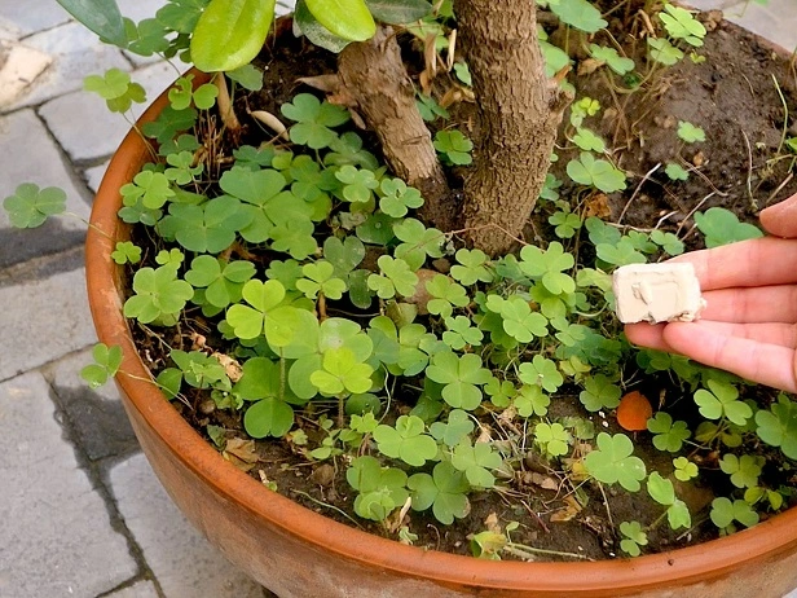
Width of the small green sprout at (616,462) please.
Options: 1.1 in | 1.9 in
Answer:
1.1 in
